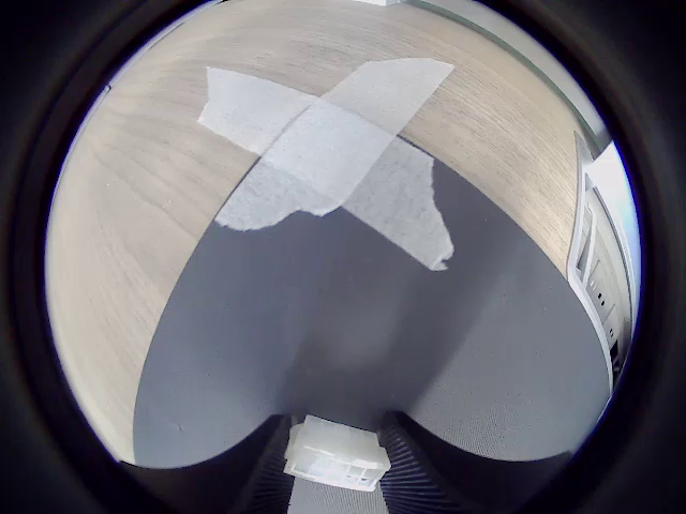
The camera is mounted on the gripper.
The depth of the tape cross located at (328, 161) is 8.7 cm.
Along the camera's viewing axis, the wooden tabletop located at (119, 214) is 8.4 cm out.
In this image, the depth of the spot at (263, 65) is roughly 9.2 cm.
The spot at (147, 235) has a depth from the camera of 8.4 cm.
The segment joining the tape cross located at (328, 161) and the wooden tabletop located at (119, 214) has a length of 9.1 cm.
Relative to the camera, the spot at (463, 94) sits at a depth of 9.3 cm.
